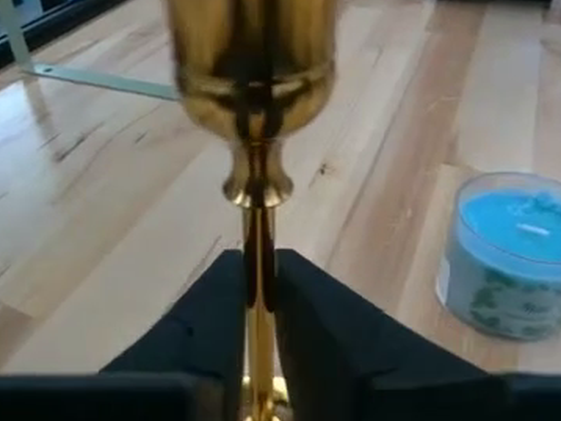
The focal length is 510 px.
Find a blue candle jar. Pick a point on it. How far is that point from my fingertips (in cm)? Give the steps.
Where the fingertips would meet: pixel (262, 277), depth ≈ 11.0 cm
Blue candle jar: pixel (533, 232), depth ≈ 18.0 cm
Forward = object depth - fingertip depth = 18.0 - 11.0 = 7.0 cm
Right of the fingertips ≈ 10.3 cm
Down from the fingertips ≈ -0.4 cm
Distance = √(forward² + right² + down²) = √(7.0² + 10.3² + (-0.4)²) = 12.5 cm
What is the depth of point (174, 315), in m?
0.07
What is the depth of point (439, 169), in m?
0.28
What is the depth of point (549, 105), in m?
0.32
